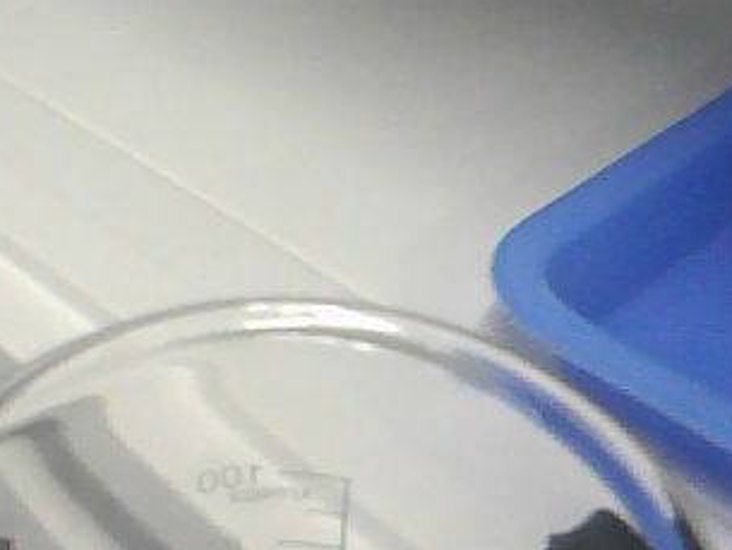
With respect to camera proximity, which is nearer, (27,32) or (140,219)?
(140,219)

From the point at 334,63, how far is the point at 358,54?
1.3 cm

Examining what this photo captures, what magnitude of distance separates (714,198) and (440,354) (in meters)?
0.300

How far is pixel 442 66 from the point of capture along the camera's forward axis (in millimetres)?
483

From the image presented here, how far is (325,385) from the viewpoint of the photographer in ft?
0.367

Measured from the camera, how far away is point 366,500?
11.6cm

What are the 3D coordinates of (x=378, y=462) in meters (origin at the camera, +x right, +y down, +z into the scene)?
(0.001, 0.018, 0.115)

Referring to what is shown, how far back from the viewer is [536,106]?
459mm

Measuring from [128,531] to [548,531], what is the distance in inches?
1.75

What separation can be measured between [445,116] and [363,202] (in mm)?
71

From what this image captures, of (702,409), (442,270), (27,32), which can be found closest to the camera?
(702,409)

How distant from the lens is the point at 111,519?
0.121 metres

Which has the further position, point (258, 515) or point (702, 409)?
point (702, 409)

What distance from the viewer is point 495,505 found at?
0.369ft

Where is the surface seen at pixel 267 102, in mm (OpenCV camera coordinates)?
(-37, -65, 447)

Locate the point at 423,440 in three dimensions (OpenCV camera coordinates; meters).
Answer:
(0.005, 0.016, 0.112)

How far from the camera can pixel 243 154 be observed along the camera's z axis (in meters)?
0.415

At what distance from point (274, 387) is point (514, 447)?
23 millimetres

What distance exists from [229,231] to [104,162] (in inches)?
2.34

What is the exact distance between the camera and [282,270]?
0.360 meters

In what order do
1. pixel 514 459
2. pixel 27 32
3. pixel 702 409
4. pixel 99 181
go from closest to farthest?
1. pixel 514 459
2. pixel 702 409
3. pixel 99 181
4. pixel 27 32

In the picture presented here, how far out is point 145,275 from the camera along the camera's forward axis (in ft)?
1.163

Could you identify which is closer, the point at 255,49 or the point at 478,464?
the point at 478,464
